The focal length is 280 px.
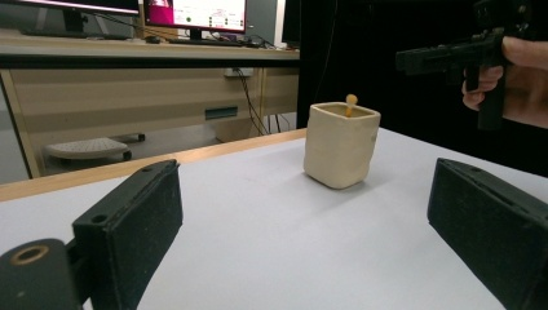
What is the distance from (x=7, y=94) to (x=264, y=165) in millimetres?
1174

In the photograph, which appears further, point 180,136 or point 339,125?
point 180,136

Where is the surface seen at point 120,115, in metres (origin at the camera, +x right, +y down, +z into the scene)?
(-0.733, -0.189, 1.331)

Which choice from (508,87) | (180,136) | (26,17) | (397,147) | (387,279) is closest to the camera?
(387,279)

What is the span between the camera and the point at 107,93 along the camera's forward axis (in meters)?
1.26

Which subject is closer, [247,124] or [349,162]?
[349,162]

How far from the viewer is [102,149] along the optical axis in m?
1.70

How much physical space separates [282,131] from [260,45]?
0.63 metres

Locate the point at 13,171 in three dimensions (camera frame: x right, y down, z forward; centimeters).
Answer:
(-105.6, 6.5, 112.7)

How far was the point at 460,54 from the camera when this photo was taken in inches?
11.35

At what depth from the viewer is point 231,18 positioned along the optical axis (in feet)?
5.98

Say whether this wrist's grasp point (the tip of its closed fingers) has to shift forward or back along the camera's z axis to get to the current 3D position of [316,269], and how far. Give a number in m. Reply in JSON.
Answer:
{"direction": "forward", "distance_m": 0.147}

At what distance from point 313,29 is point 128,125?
1.07 m

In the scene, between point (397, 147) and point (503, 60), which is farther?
point (397, 147)

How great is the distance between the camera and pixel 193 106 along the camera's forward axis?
1.54 m

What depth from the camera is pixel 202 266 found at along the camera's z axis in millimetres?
253

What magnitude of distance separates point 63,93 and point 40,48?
194mm

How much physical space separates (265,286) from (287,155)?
0.969 feet

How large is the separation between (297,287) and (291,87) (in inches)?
68.60

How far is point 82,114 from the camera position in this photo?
1233 mm

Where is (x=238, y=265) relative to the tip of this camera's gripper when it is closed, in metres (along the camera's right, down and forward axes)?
(-0.043, 0.094, 0.144)

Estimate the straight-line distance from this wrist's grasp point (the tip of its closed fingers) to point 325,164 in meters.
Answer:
0.29

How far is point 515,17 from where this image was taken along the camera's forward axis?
296mm

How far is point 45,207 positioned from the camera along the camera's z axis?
0.32 m

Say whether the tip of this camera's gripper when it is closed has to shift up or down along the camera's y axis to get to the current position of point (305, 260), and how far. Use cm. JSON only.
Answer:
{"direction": "down", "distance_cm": 9.4}

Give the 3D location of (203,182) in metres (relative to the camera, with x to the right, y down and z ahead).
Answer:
(-0.100, 0.039, 0.395)

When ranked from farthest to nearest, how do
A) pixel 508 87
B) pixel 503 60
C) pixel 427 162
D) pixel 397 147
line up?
pixel 397 147
pixel 427 162
pixel 508 87
pixel 503 60
